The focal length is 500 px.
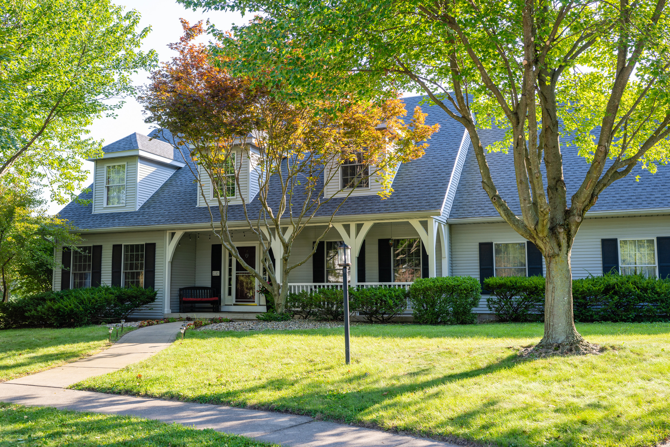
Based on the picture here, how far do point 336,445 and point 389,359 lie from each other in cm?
336

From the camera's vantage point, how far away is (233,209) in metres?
16.3

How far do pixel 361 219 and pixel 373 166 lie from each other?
1687mm

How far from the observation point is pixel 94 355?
9180 millimetres

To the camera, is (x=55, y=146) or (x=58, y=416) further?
(x=55, y=146)

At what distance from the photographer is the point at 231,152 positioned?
51.3 feet

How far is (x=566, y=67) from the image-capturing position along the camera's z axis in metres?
9.05

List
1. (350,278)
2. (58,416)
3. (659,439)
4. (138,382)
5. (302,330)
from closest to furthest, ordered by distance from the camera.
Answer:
(659,439) → (58,416) → (138,382) → (302,330) → (350,278)

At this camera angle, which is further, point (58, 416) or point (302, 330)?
point (302, 330)

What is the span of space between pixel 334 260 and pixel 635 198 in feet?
28.6

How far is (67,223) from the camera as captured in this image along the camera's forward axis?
1720 cm

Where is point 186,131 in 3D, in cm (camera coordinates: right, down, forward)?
(-362, -224, 1208)

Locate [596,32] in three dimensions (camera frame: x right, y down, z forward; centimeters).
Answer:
(396, -289, 753)

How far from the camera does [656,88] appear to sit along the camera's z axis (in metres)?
6.88

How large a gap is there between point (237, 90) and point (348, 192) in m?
4.88

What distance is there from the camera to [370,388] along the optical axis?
593 cm

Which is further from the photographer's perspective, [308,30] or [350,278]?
[350,278]

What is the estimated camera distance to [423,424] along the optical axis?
4.64 meters

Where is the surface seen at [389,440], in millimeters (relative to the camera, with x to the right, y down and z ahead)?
(481, 1906, 4355)

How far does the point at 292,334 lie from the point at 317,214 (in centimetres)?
510

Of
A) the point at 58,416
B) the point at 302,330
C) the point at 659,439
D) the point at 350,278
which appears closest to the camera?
the point at 659,439

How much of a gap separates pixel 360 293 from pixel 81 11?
9461mm

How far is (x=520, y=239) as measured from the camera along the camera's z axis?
1430 cm
